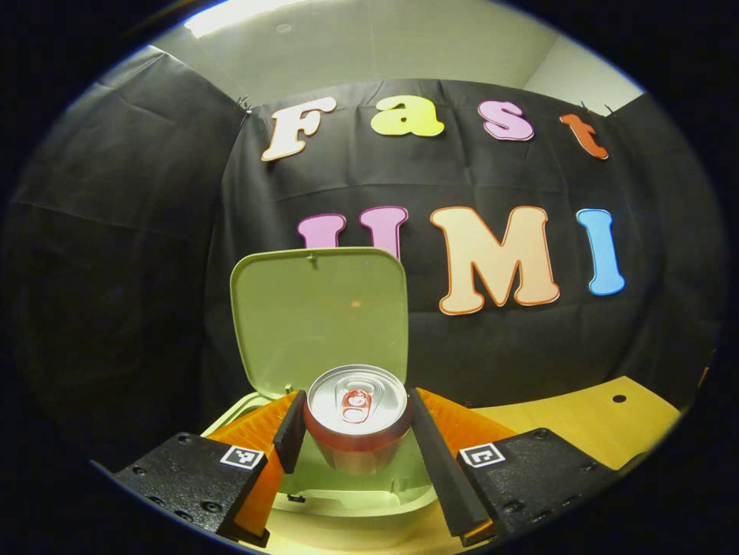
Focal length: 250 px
Question: Calculate the distance from the red pop can near (357, 420) to the spot at (261, 195).
Answer: The red pop can near (357, 420) and the spot at (261, 195) are 78.7 centimeters apart.

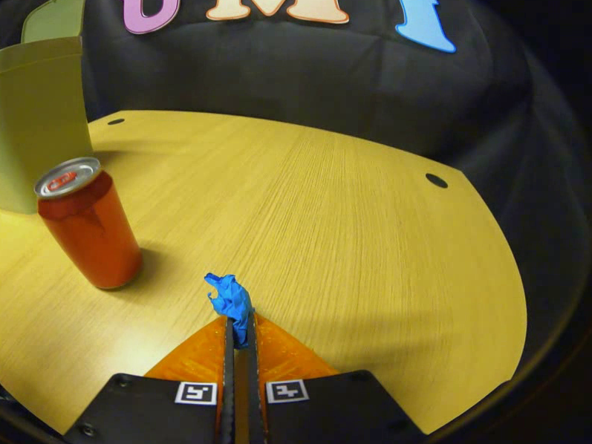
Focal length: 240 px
Question: Calculate the distance from the spot at (210, 164) to the spot at (259, 276).
Answer: The spot at (210, 164) and the spot at (259, 276) are 23.8 centimeters apart.

